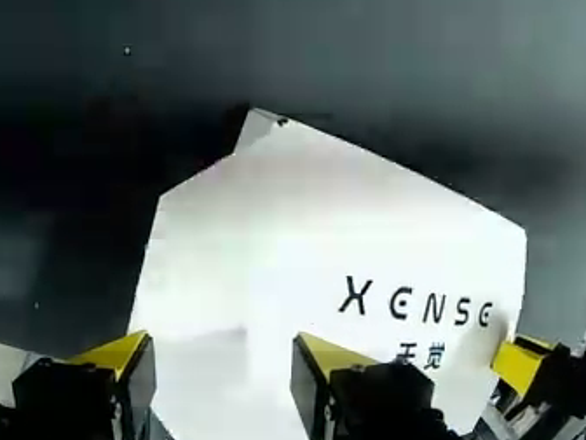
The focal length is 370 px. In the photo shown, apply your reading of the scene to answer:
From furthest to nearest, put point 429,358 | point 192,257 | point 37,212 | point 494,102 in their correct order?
point 494,102 → point 429,358 → point 37,212 → point 192,257

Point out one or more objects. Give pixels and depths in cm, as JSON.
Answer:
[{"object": "box lid", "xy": [327, 247], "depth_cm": 14.8}]

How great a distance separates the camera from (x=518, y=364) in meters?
0.174

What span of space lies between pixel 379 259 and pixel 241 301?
0.209 feet

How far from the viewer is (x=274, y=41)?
0.526ft

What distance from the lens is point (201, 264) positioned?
0.127m

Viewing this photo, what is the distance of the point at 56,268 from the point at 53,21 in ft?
0.413

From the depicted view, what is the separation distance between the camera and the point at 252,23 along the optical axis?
0.154m

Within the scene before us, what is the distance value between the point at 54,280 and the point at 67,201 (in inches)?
1.86

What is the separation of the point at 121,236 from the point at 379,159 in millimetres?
129

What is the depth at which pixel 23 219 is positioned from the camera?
0.149 meters

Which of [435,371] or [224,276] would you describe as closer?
[224,276]

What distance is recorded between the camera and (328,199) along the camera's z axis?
147mm

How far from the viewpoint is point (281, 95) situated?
17.1 cm

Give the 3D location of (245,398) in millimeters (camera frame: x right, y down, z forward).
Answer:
(-17, 72, 136)

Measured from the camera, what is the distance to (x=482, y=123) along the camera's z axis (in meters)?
0.219

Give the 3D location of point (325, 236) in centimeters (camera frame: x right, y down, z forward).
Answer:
(1.3, 0.7, 14.7)

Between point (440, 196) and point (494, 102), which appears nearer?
point (440, 196)
